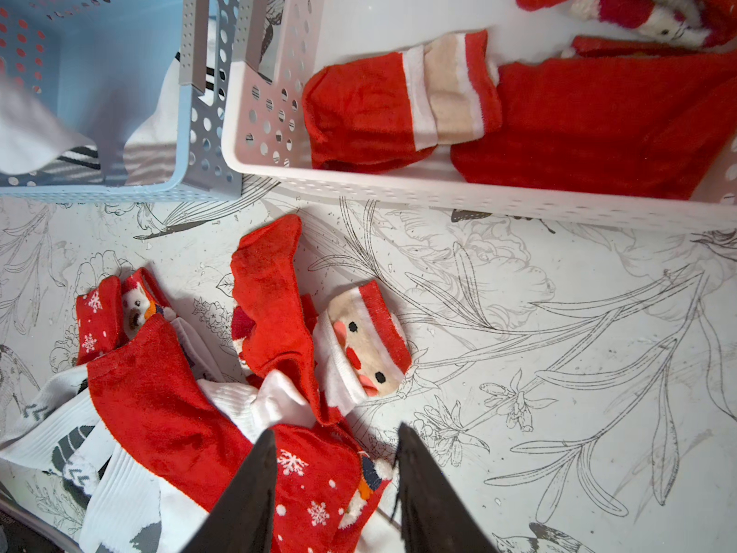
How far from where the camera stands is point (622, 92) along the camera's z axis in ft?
0.633

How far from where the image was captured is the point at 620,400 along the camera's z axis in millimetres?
219

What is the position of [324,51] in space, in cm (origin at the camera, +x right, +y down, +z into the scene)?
(-3.9, -17.8, 25.8)

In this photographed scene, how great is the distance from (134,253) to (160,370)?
14.1 centimetres

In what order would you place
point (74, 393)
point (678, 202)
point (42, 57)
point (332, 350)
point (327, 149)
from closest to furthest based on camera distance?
point (678, 202) < point (327, 149) < point (332, 350) < point (74, 393) < point (42, 57)

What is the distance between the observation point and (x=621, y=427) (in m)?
0.219

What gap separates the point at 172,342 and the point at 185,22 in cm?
22.3

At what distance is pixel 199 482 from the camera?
0.248 meters

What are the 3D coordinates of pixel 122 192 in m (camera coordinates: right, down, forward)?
(-0.180, -0.057, 0.207)

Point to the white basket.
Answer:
(429, 197)

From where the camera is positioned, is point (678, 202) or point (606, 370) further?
point (606, 370)

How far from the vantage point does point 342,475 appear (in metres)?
0.233

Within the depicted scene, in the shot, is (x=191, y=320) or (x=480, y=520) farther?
(x=191, y=320)

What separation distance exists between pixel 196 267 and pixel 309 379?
0.165m

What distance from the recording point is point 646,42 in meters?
0.210

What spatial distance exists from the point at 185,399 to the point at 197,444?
3.4 cm

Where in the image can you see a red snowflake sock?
(318, 498)

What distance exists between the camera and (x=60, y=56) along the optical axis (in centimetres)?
32.9

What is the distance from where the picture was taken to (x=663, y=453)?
8.44 inches
